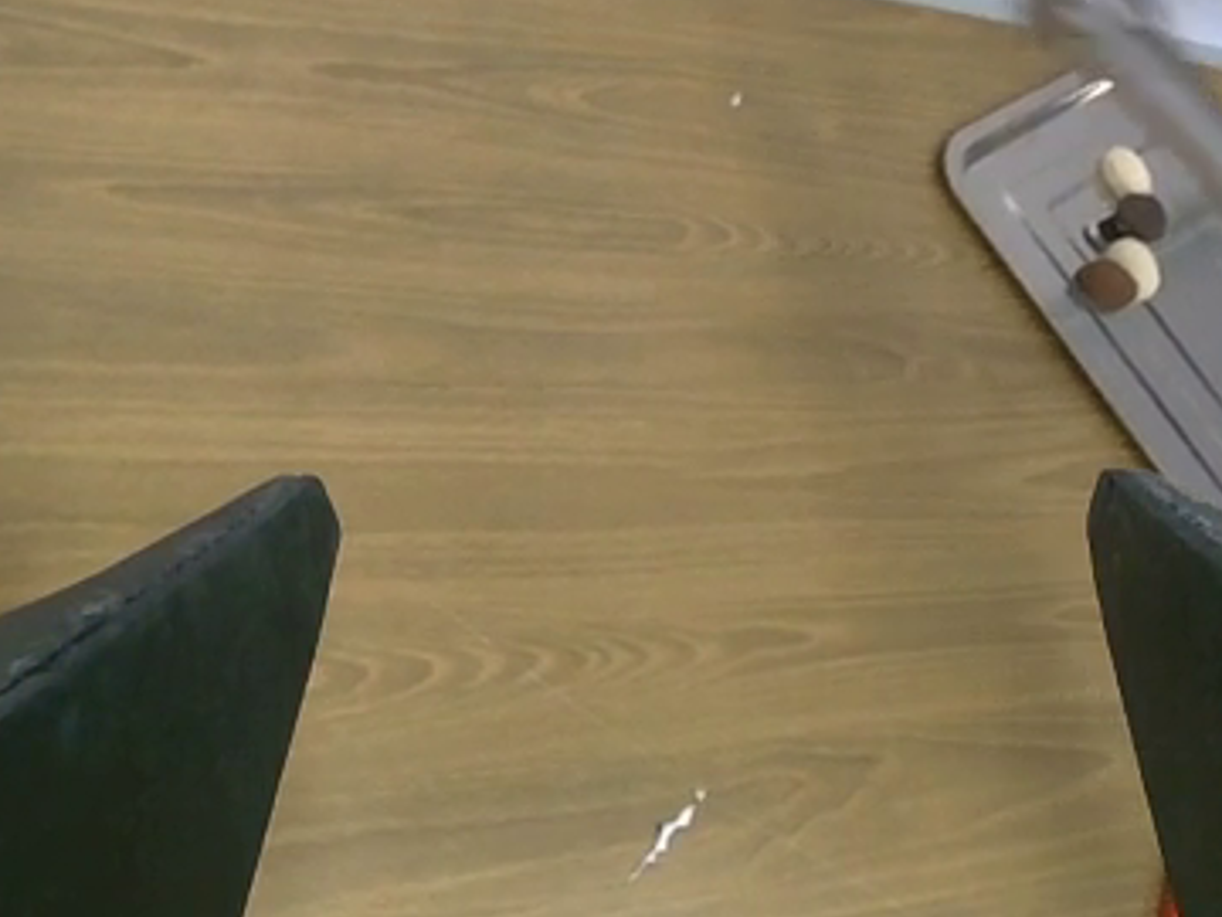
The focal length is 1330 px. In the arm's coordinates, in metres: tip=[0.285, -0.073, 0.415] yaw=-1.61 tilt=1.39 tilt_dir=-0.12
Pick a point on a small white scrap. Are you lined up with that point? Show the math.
Small white scrap: at (677, 826)
Going straight down, the gripper lands at: (276, 881)
Error right in the picture ~ 0.158 m
Error up in the picture ~ 0.028 m
Picture right, in the arm's axes = (cos(yaw), sin(yaw)) = (cos(-1.61), sin(-1.61)) = (-0.039, -0.999)
Picture up, in the arm's axes = (-sin(yaw), cos(yaw)) = (0.999, -0.039)
Move = error right * picture right + error up * picture up = 0.158 * (-0.039, -0.999) + 0.028 * (0.999, -0.039) = (0.022, -0.159) m
Target = tip + move = (0.285, -0.073) + (0.022, -0.159) = (0.307, -0.232) m
Length of the move = sqrt(0.022**2 + (-0.159)**2) = 0.161 m
Lined up (within 0.02 m)? 0.161 >= 0.02, so no
